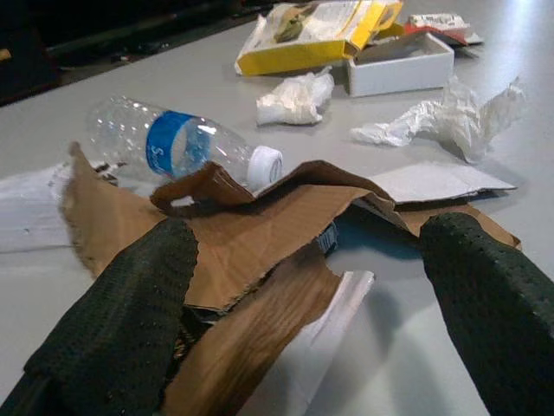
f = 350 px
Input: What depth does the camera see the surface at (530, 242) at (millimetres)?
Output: approximately 188 mm
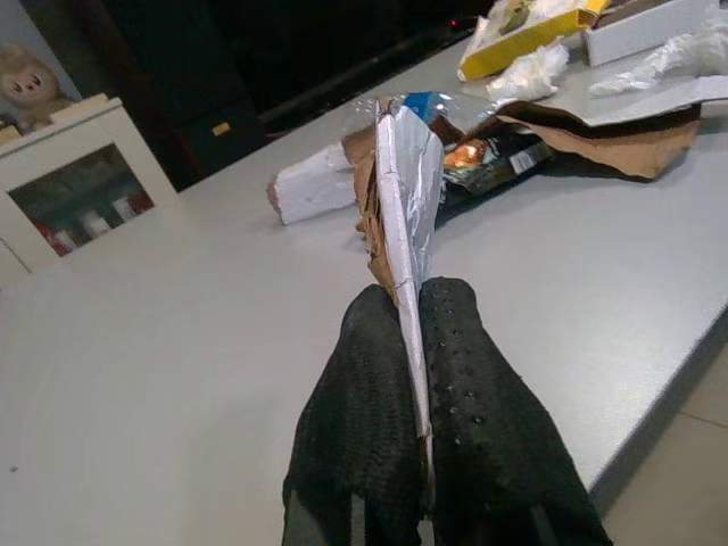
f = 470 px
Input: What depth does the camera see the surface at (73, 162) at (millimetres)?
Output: approximately 958 mm
